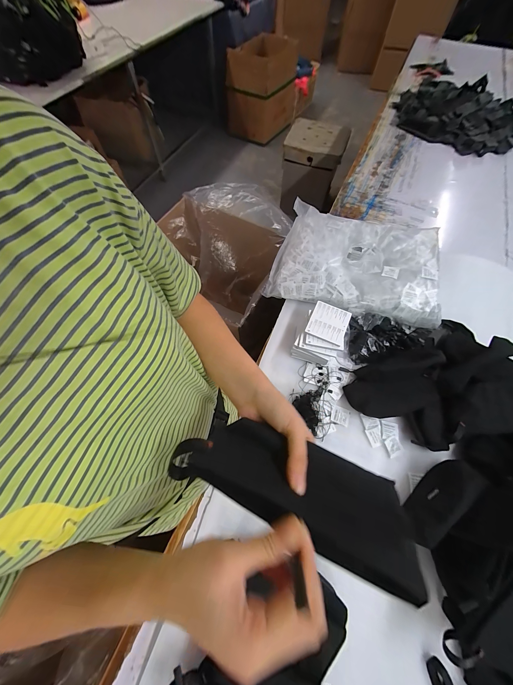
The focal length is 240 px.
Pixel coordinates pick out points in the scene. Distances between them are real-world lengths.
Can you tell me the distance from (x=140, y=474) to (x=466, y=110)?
2024 millimetres

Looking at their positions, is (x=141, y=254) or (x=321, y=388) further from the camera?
(x=321, y=388)

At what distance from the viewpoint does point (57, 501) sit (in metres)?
0.174

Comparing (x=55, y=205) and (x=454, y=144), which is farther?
(x=454, y=144)

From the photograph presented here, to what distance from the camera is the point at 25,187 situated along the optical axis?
144 millimetres

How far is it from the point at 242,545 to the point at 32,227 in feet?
0.848

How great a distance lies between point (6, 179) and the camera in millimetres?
139

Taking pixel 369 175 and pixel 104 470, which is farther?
pixel 369 175

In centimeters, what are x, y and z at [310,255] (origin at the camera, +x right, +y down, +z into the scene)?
(15.1, -24.2, 66.6)

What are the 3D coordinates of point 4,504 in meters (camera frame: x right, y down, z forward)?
(-0.164, 0.105, 0.154)

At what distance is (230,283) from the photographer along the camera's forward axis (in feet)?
3.923

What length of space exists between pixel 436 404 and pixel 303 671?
497 mm

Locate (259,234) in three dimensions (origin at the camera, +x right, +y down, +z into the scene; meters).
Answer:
(0.011, -0.466, 1.027)

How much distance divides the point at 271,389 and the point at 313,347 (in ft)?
1.037

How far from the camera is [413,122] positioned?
1283 mm

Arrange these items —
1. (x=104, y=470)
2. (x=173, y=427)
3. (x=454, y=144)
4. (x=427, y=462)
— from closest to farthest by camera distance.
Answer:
(x=104, y=470) → (x=173, y=427) → (x=427, y=462) → (x=454, y=144)

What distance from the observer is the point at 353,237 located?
718mm

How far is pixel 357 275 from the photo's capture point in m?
0.651

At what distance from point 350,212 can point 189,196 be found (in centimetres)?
73.6

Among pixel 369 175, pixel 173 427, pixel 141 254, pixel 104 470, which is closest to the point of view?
pixel 104 470

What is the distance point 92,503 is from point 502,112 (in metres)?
2.227

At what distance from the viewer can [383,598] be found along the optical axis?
1.385 feet

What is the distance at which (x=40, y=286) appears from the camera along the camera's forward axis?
0.507 feet
